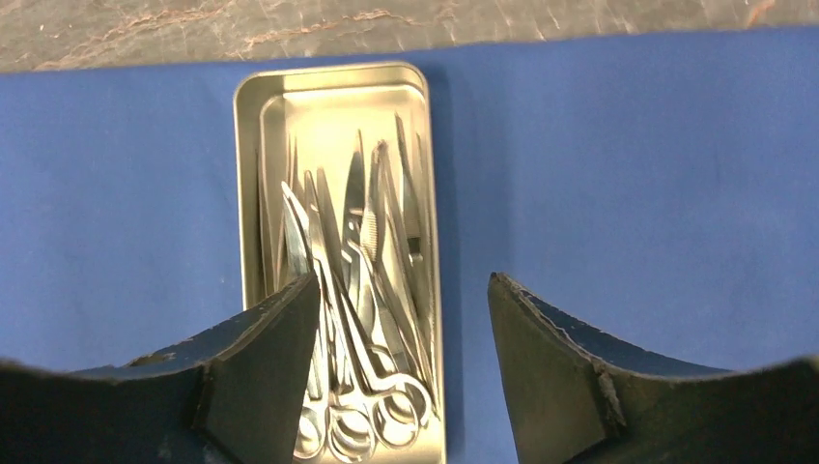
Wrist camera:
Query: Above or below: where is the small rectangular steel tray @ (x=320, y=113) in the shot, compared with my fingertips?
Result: Above
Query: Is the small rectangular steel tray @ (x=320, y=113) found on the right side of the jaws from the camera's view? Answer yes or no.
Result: No
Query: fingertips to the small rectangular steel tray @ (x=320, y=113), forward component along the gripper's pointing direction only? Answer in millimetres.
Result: 100 millimetres
